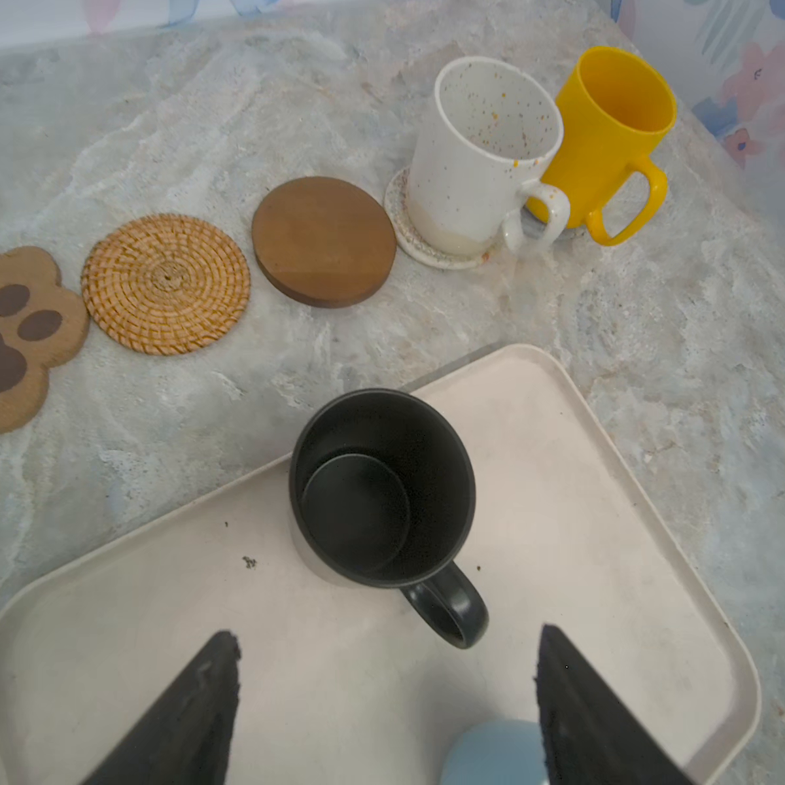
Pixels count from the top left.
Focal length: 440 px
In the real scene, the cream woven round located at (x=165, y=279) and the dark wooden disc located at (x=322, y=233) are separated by 11.6 centimetres, point to point.
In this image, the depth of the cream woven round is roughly 30.4 centimetres.
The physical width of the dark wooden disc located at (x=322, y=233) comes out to 10.9 centimetres.
